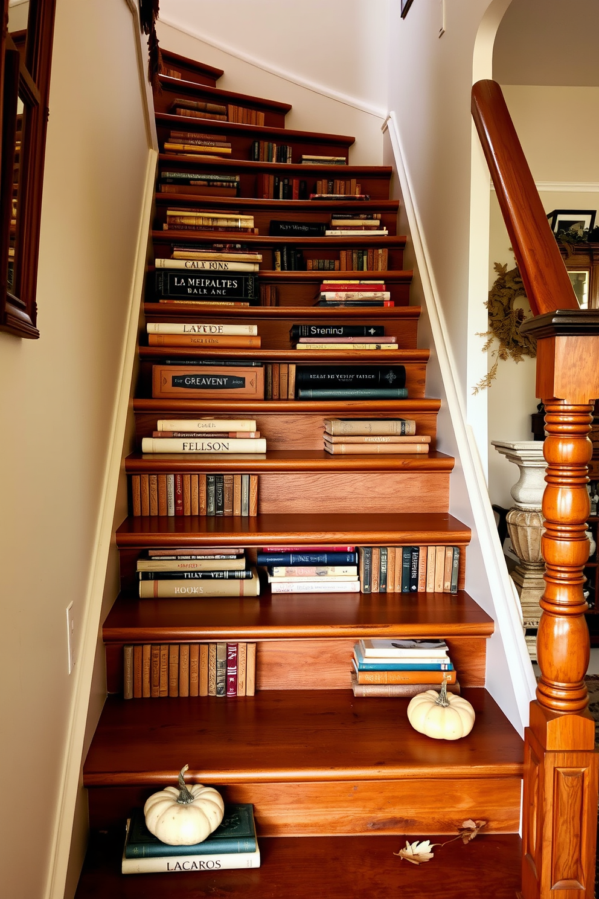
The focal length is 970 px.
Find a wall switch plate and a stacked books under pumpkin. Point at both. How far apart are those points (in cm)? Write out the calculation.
Wall switch plate: at (70, 637), depth: about 174.0 cm
Stacked books under pumpkin: at (197, 855), depth: about 170.4 cm
Difference in the image plane: about 44.2 cm
Depth difference = 174.0 - 170.4 = 3.6 cm
Distance = sqrt(difference in the image plane^2 + depth difference^2) = sqrt(44.2^2 + 3.6^2) = 44.3 cm
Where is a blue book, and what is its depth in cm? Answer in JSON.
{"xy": [212, 845], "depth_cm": 171.7}
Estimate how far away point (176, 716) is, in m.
1.95
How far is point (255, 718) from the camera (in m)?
1.96
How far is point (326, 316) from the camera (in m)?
2.88
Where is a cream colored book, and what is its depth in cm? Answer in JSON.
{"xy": [204, 445], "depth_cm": 244.0}
